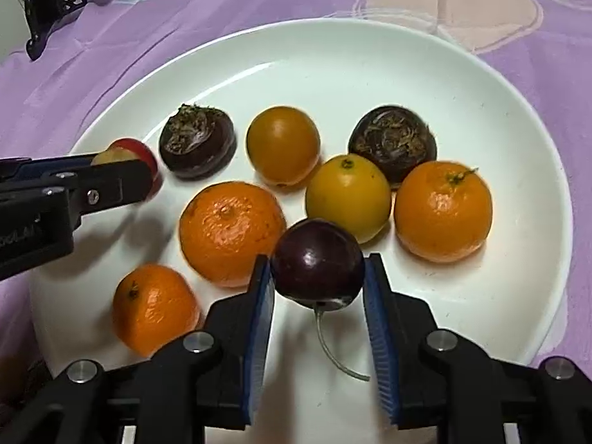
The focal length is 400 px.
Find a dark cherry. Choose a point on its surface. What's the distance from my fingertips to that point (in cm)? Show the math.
Where the fingertips would meet: pixel (324, 276), depth ≈ 12.9 cm
Dark cherry: pixel (317, 271), depth ≈ 10.7 cm
Forward = object depth - fingertip depth = 10.7 - 12.9 = -2.2 cm
Right of the fingertips ≈ -0.2 cm
Down from the fingertips ≈ -0.8 cm
Distance = √(forward² + right² + down²) = √((-2.2)² + (-0.2)² + (-0.8)²) = 2.3 cm
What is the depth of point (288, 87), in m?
0.24
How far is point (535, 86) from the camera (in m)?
0.22
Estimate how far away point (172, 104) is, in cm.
24.1
